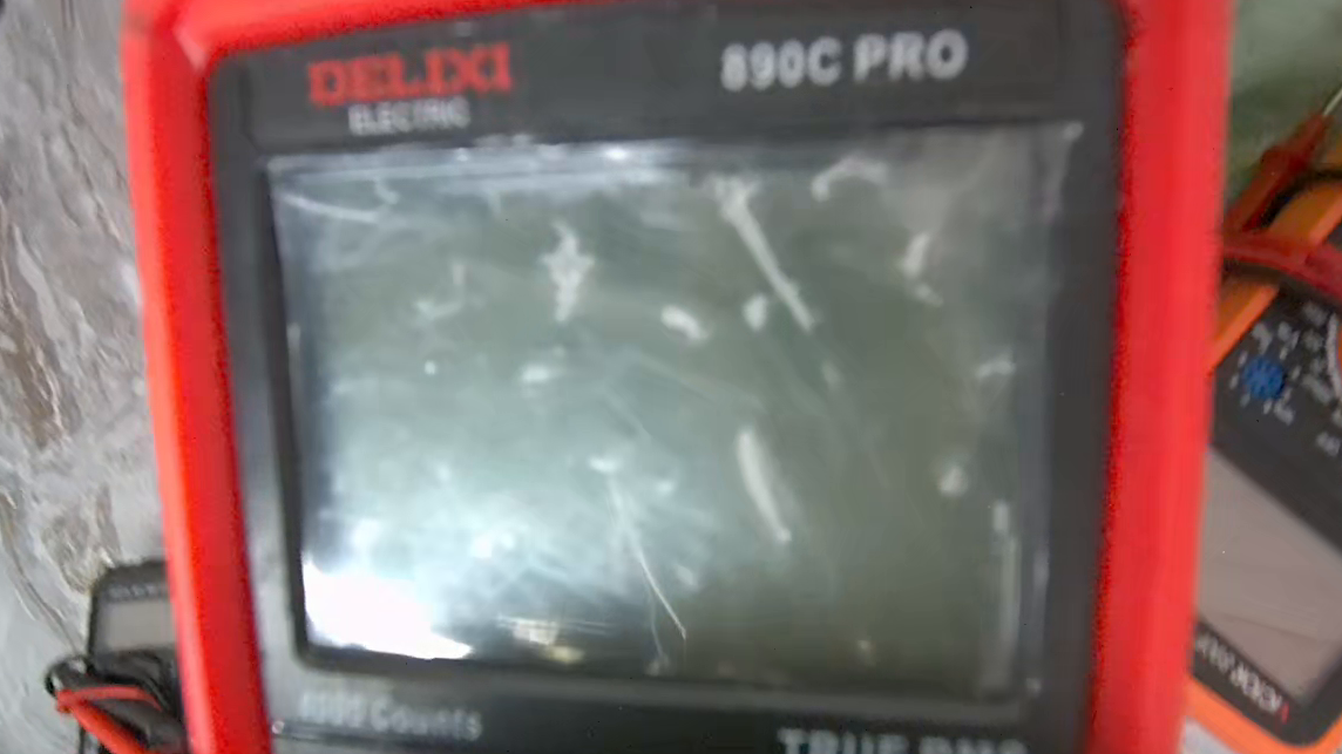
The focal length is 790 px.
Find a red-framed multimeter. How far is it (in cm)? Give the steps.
Pixel: (682, 250)
Edges: (164, 502), (1198, 477)
Apparent span = √((1198 - 164)² + (502 - 477)²) = 1034 px
Actual span ≈ 7.8 cm
Distance = focal length × actual span / apparent span = 790 × 7.8 / 1034 = 6.0 cm
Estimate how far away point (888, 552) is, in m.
0.057
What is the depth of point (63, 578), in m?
0.381
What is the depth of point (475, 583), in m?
0.062
